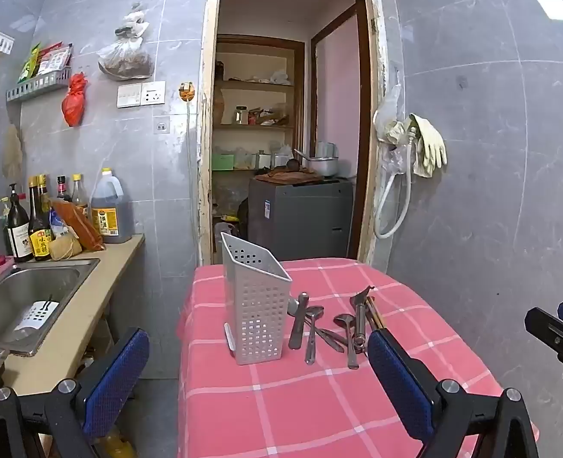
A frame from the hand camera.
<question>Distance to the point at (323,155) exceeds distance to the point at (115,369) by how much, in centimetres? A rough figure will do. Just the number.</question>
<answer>168</answer>
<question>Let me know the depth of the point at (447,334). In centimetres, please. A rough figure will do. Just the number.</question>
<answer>41</answer>
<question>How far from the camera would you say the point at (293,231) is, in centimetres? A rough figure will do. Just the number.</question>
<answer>145</answer>
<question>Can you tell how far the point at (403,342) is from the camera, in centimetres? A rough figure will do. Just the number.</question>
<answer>40</answer>
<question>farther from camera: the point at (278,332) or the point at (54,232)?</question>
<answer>point at (54,232)</answer>
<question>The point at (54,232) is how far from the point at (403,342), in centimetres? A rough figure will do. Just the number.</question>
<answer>98</answer>
